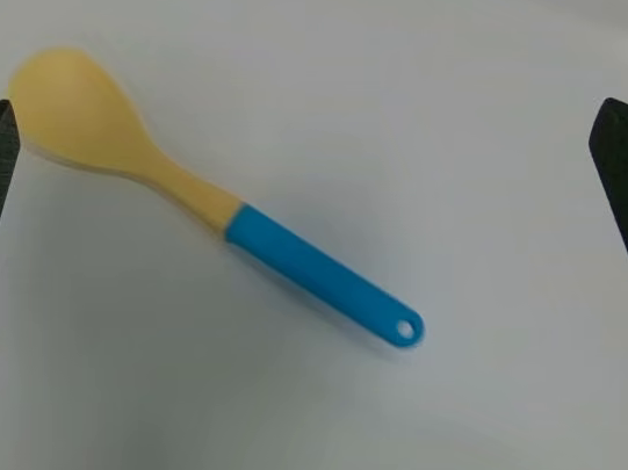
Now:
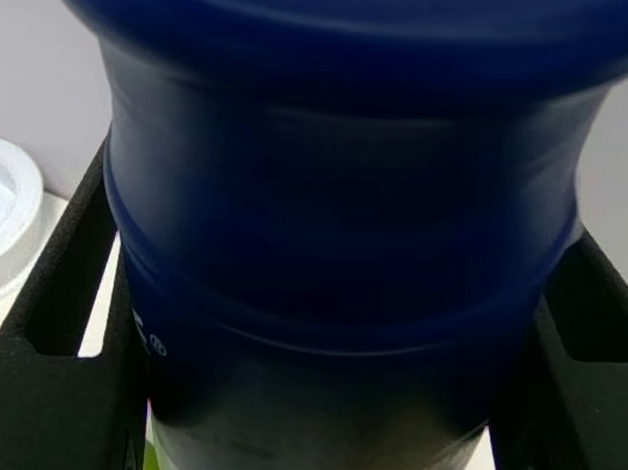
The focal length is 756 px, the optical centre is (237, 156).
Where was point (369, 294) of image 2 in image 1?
moved
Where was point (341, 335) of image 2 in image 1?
moved
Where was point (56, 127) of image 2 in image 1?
out of view
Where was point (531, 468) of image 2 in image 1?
on the gripper
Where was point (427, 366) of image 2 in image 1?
on the gripper
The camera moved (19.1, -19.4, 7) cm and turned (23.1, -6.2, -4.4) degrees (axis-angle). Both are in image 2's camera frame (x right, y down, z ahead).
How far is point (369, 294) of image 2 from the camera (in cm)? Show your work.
In image 1: it moved, so can't triangulate
Estimated depth ≈ 7.1 cm
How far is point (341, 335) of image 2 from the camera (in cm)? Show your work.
In image 1: it moved, so can't triangulate
Estimated depth ≈ 7.5 cm
